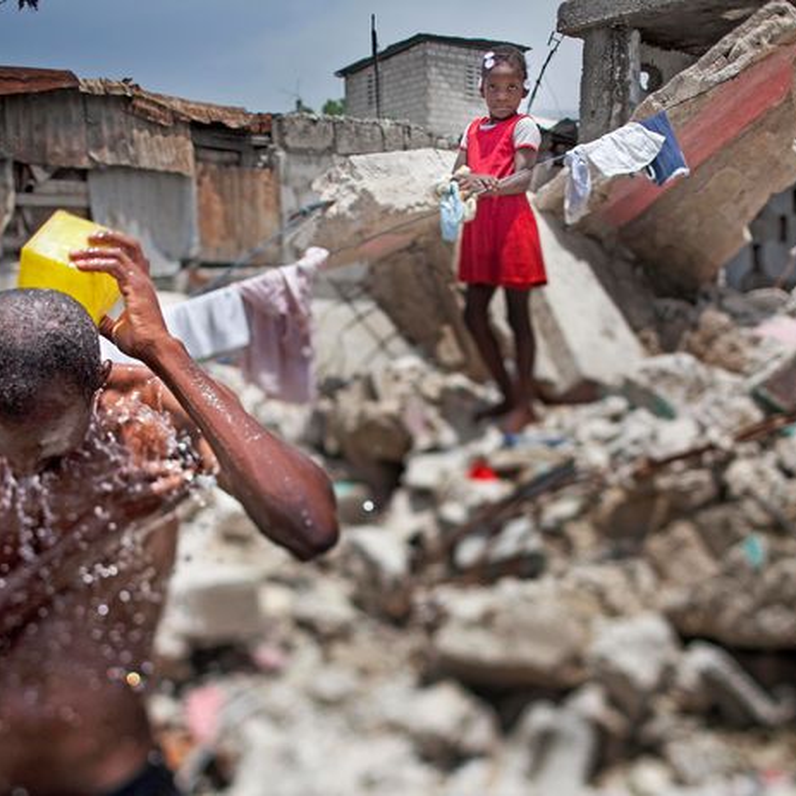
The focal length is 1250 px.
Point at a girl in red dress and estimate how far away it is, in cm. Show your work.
Location: (502, 231)
Edges: (495, 52), (506, 430)
Size in pixels = √((506 - 495)² + (430 - 52)²) = 378 px
Real size ≈ 123.0 cm
Depth = focal length · real size / size in pixels = 1250 · 123.0 / 378 = 406.7 cm
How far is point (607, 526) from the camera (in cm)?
482.7
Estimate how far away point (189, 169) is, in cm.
495.4
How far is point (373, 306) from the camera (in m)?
4.834
